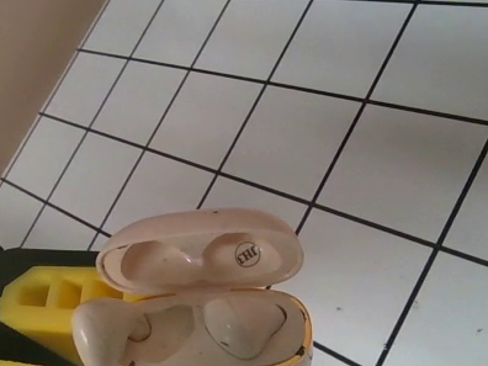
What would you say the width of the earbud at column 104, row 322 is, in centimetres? 1.8 centimetres.
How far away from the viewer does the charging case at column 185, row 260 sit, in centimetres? 12.7 centimetres.
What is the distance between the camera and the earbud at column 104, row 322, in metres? 0.115 metres.
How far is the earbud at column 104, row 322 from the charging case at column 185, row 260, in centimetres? 2.7 centimetres.
